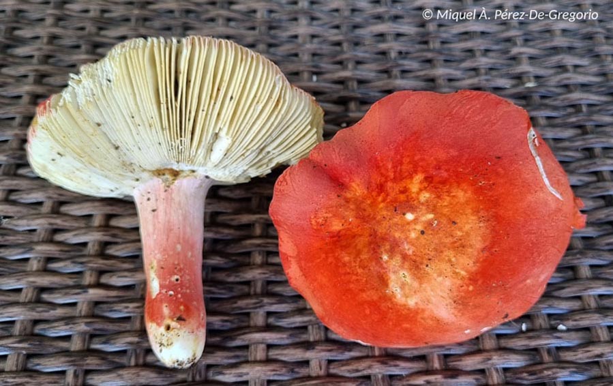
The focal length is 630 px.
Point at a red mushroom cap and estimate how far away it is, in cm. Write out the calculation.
Position in the image: (425, 219)
Opposite edges: (281, 257), (567, 181)
Apparent size = √((567 − 281)² + (257 − 181)²) = 296 px
Physical size ≈ 9.0 cm
Distance = focal length × physical size / apparent size = 630 × 9.0 / 296 = 19.2 cm
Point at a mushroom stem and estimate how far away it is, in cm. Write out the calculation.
Position in the image: (174, 266)
Opposite edges: (171, 181), (178, 367)
Apparent size = √((178 − 171)² + (367 − 181)²) = 186 px
Physical size ≈ 6.1 cm
Distance = focal length × physical size / apparent size = 630 × 6.1 / 186 = 20.7 cm
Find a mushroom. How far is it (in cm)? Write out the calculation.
Position in the image: (172, 153)
Opposite edges: (155, 352), (188, 39)
Apparent size = √((188 − 155)² + (352 − 39)²) = 315 px
Physical size ≈ 9.9 cm
Distance = focal length × physical size / apparent size = 630 × 9.9 / 315 = 19.8 cm
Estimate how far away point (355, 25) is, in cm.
27.0
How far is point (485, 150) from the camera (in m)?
0.190
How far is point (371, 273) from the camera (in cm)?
19.3
